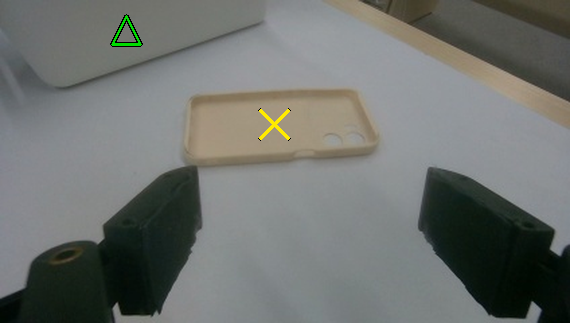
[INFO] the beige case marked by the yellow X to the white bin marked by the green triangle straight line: 17 centimeters
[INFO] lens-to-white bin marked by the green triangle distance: 28 centimeters
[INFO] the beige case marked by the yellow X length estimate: 17 centimeters
